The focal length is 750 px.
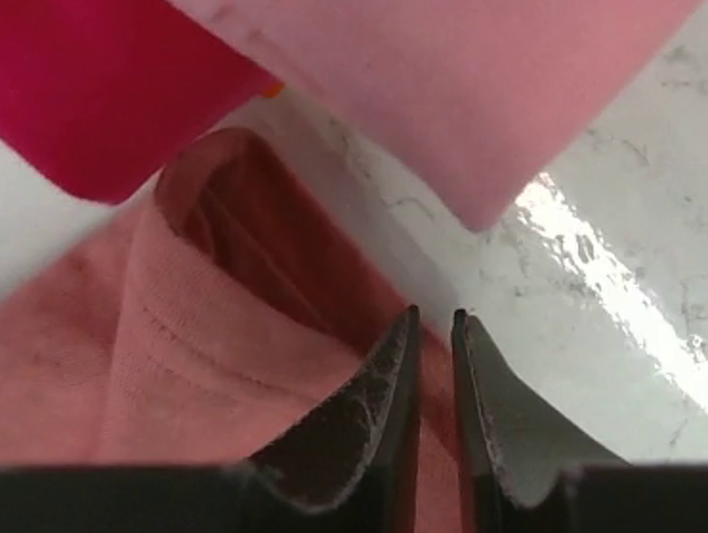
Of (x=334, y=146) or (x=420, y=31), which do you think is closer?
(x=420, y=31)

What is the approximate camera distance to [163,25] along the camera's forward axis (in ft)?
0.32

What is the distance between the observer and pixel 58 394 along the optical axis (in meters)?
0.16

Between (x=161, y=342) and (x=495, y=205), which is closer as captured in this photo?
(x=495, y=205)

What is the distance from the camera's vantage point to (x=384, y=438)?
0.09 metres

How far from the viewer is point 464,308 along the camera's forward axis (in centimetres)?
15.7

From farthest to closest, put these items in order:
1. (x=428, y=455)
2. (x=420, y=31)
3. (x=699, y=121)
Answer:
(x=428, y=455), (x=699, y=121), (x=420, y=31)

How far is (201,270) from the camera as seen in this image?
0.16 meters

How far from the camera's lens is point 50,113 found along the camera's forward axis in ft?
0.33

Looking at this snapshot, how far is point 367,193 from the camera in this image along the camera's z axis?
154mm

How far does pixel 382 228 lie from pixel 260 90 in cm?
5.0

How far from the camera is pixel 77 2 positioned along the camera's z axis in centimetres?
9.8

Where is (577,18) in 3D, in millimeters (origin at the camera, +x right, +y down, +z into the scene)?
(24, -27, 77)

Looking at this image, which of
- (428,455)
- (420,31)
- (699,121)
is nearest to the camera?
(420,31)

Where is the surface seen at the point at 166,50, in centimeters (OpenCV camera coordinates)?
(-2.4, -2.8, 10.0)

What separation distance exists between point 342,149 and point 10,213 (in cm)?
6.9

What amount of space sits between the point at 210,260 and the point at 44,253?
0.04m

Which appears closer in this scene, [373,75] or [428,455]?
[373,75]

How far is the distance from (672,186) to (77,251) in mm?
123

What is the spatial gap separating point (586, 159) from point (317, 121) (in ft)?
0.18

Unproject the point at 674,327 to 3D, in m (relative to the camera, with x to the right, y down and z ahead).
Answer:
(0.069, 0.013, 0.154)

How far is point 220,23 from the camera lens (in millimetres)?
82
